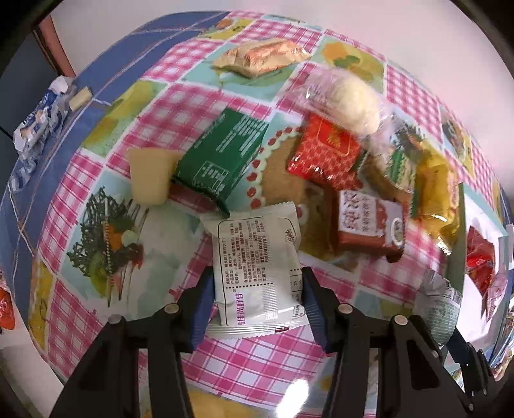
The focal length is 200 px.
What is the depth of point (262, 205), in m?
0.145
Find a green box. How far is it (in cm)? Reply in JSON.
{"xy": [222, 158], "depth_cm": 12.5}
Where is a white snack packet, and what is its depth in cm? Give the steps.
Pixel: (259, 273)
Opposite edges: (214, 273), (300, 267)
Apparent size = sqrt((300 - 214)^2 + (273 - 267)^2) = 86 px
Real size ≈ 4.9 cm
Depth = focal length * real size / apparent size = 200 * 4.9 / 86 = 11.4 cm
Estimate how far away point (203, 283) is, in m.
0.096
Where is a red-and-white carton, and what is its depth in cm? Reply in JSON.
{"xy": [369, 222], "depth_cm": 12.2}
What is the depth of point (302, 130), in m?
0.165
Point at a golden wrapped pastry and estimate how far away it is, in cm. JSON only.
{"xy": [260, 56], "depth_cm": 14.7}
